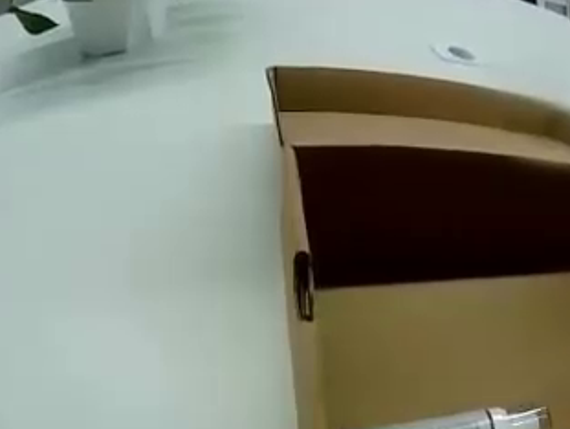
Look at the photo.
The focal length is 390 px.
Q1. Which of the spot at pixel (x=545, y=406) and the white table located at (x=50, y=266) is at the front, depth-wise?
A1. spot at pixel (x=545, y=406)

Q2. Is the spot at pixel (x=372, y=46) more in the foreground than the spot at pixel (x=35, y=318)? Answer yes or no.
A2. no

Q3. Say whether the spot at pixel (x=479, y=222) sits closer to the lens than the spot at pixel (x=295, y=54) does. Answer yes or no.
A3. yes

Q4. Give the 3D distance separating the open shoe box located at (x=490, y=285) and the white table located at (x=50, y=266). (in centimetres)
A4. 31.7

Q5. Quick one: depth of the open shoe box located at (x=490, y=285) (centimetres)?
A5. 23.7

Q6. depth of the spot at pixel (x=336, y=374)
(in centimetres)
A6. 19.7

